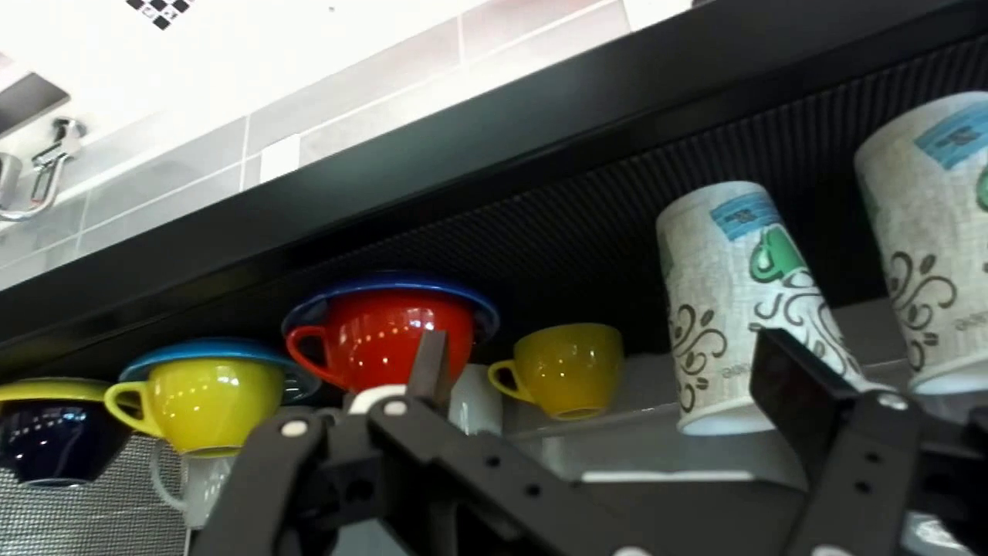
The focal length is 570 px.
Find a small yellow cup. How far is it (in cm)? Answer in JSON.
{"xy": [569, 367], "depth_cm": 44.4}
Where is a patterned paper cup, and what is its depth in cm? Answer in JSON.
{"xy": [726, 309], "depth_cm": 25.3}
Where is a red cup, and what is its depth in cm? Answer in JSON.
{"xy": [393, 336], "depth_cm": 32.3}
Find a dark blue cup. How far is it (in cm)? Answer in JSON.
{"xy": [58, 439], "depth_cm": 43.4}
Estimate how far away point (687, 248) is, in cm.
28.1
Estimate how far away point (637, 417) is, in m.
0.514
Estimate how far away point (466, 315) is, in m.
0.350
